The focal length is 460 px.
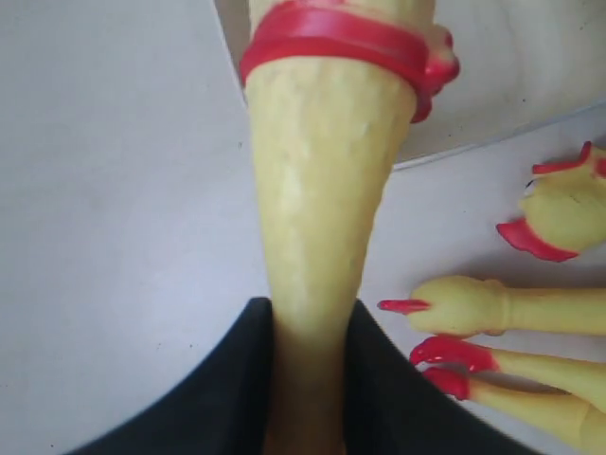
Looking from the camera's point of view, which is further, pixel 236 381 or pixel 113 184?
pixel 113 184

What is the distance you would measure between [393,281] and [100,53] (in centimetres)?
29.3

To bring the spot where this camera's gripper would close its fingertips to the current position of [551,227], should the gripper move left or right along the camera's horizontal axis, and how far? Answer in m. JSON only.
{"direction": "right", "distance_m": 0.144}

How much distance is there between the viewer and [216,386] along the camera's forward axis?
71 millimetres

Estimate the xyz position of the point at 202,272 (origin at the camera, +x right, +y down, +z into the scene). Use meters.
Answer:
(-0.077, 0.051, 0.359)

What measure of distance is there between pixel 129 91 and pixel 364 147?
335 millimetres

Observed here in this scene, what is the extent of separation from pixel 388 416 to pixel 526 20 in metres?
0.30

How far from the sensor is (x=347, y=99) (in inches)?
3.32

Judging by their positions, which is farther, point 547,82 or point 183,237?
point 183,237

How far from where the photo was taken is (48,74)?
395mm

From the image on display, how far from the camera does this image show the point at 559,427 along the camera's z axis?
0.28 m

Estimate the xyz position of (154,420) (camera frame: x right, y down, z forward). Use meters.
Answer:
(-0.020, 0.029, 0.063)

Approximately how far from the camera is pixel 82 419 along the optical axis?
1.263 ft

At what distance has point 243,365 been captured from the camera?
0.253ft

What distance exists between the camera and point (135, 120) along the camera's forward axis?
1.228ft

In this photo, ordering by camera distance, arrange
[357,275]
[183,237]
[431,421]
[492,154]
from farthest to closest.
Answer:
[183,237], [492,154], [357,275], [431,421]

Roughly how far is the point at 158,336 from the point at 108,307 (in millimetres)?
50

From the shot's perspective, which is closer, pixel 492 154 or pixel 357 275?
pixel 357 275

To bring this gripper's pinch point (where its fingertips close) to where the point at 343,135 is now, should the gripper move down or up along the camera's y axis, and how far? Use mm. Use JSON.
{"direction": "up", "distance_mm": 45}

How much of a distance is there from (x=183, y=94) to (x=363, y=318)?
306mm

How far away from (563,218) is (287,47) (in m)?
0.24

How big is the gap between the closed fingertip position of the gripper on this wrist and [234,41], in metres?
0.13

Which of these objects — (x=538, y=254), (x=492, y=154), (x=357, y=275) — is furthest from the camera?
(x=492, y=154)

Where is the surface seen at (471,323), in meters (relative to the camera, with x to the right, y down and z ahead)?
(0.094, 0.065, 0.262)

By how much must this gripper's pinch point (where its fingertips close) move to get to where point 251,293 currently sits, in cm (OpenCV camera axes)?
(-3.9, 3.3, 22.9)

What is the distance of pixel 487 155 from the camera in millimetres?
309

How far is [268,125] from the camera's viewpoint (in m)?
0.09
